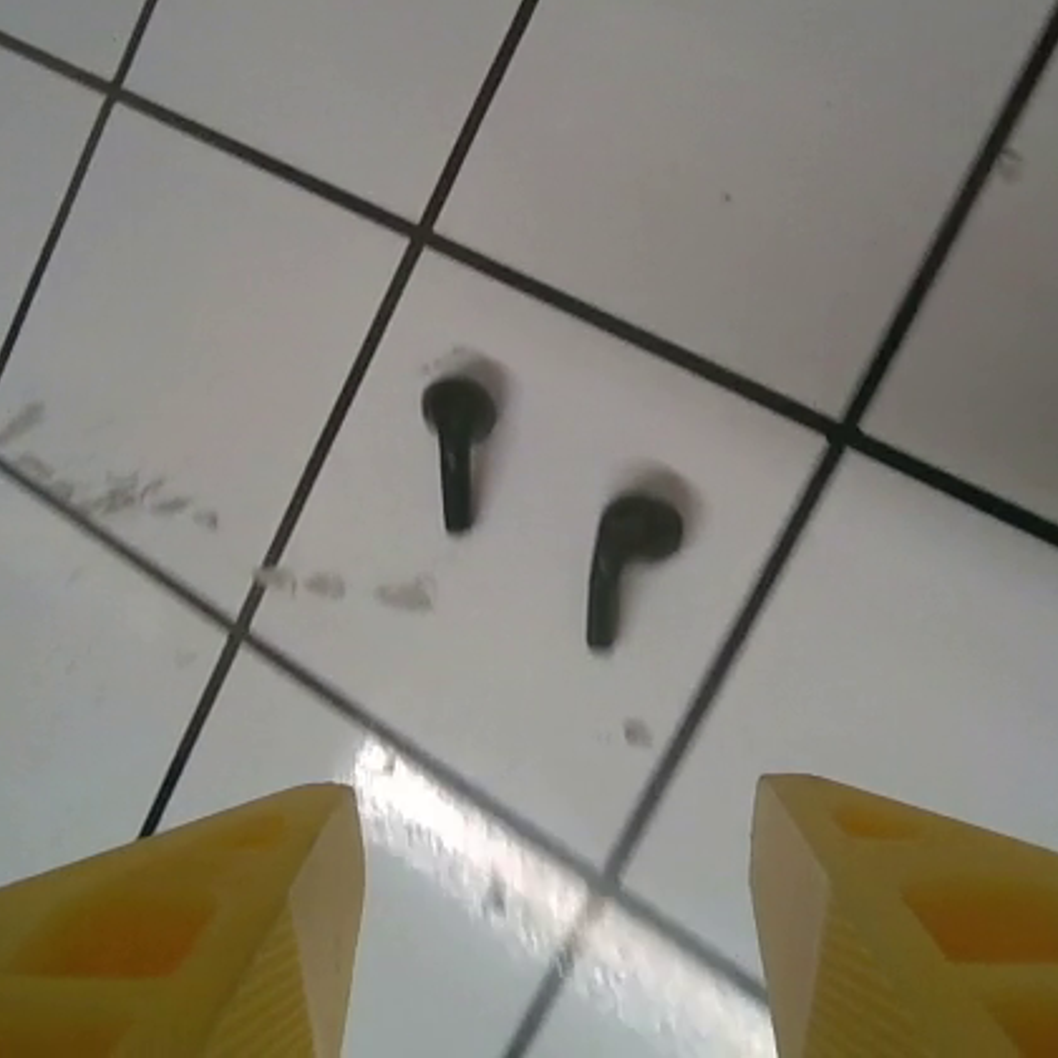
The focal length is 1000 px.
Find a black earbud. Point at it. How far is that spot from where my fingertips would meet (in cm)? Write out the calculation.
Where the fingertips would meet: at (555, 831), depth ≈ 9.3 cm
Black earbud: at (643, 527), depth ≈ 19.4 cm
Ahead = object depth - fingertip depth = 19.4 - 9.3 = 10.1 cm
Right of the fingertips ≈ 1.9 cm
Down from the fingertips ≈ -2.2 cm
Distance = √(ahead² + right² + down²) = √(10.1² + 1.9² + (-2.2)²) = 10.5 cm
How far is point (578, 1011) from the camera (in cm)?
19.7
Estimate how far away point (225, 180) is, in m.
0.239
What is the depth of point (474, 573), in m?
0.210
